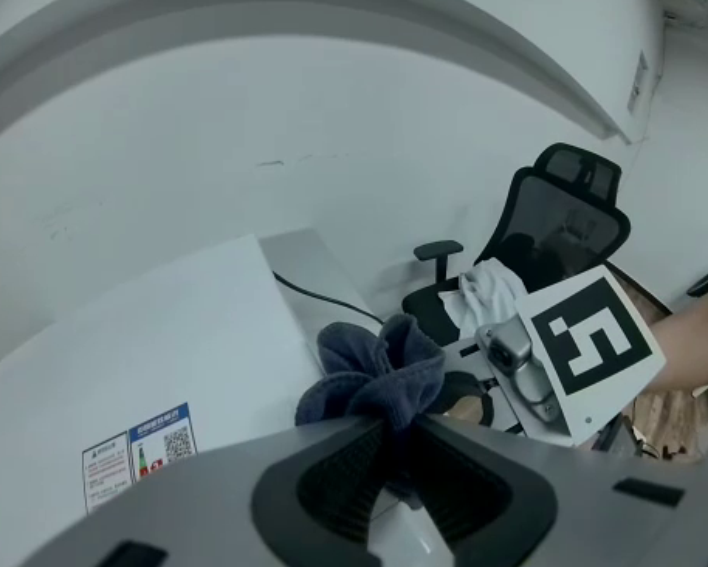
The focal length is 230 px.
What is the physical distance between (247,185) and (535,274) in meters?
1.072

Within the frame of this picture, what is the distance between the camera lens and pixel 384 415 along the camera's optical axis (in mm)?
90

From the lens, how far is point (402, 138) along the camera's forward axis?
0.713 m

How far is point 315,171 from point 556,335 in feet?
2.381

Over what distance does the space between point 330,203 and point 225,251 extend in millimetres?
580

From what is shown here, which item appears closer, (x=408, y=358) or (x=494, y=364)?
(x=408, y=358)

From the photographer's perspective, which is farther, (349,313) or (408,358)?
(349,313)

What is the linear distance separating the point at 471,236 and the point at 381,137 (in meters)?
0.763

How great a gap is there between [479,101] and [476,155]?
227 millimetres

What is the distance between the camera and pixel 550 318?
0.113 m

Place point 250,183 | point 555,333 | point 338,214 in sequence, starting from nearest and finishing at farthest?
point 555,333, point 250,183, point 338,214

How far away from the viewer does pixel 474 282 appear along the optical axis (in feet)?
2.864

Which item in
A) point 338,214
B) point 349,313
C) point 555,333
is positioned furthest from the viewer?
point 338,214

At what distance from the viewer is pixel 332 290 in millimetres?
591

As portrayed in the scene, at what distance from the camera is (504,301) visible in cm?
76.7

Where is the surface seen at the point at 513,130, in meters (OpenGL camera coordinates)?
(0.706, 0.740, -0.836)

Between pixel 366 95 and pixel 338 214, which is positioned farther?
pixel 338 214

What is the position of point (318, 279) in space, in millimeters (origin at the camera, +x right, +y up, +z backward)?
(-93, 11, -617)

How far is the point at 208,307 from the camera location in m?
0.188

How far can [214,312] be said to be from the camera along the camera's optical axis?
185mm

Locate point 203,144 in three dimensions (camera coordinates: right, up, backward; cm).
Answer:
(-38.9, 35.2, -51.8)

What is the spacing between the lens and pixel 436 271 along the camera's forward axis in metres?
1.001

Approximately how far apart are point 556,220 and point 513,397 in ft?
3.061
